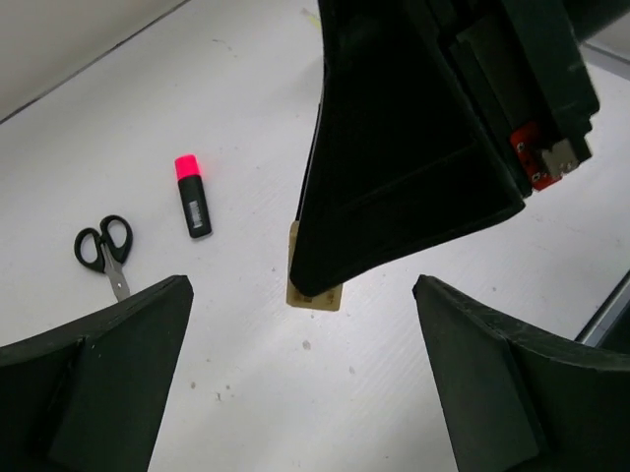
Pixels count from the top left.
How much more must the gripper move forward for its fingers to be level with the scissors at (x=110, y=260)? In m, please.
0.162
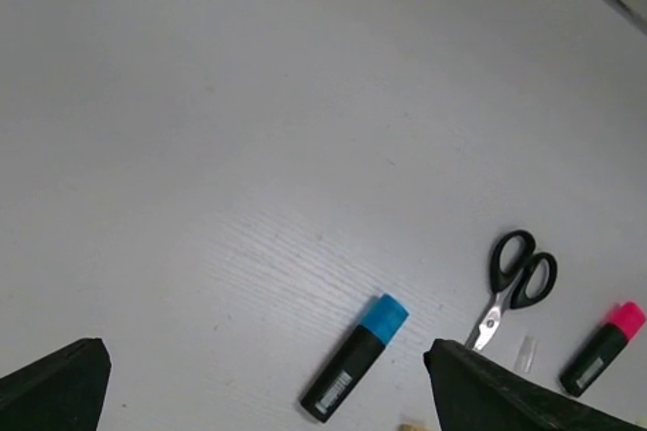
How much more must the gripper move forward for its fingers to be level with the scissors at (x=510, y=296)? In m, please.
0.199
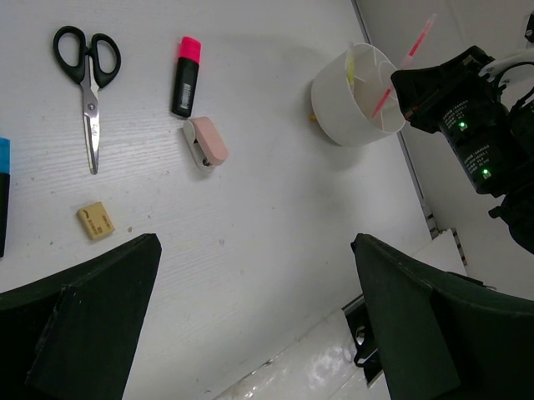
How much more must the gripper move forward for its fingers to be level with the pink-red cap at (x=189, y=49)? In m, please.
0.328
